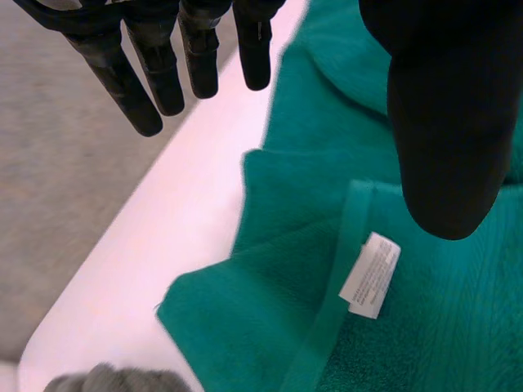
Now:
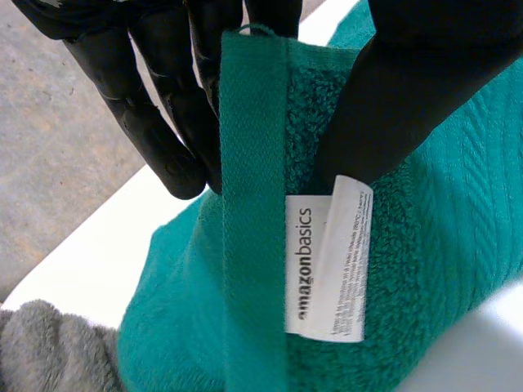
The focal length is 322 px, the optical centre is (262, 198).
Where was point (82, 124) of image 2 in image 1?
[56, 184]
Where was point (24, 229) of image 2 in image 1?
[21, 292]
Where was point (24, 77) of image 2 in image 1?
out of view
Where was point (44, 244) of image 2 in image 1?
[43, 301]
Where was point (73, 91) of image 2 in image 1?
[41, 156]
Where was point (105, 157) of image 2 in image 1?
[83, 209]
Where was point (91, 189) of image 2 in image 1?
[77, 240]
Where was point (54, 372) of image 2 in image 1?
out of view
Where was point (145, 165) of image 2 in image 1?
[122, 207]
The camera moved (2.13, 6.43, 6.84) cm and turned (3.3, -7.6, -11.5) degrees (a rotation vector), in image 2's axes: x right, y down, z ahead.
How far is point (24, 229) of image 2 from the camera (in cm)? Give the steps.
In image 1: (21, 292)
Lens distortion: small
With the camera's turn undone = (21, 292) rotated by (-3.3, 7.6, 11.5) degrees = (65, 261)
Shift in x = 65 - 24 = 41 px
Pixels from centre = 65 - 262 = -197 px
Depth = (focal length × move right - pixels from centre × move ahead) / shift = (322 × 2.13 - (-197) × 6.84) / 41 = (685.86 - (-1347.48)) / 41 = 2033.34 / 41 = 49.6 cm
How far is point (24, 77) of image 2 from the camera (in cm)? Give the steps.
In image 1: out of view, so can't triangulate
Depth ≈ 44.5 cm
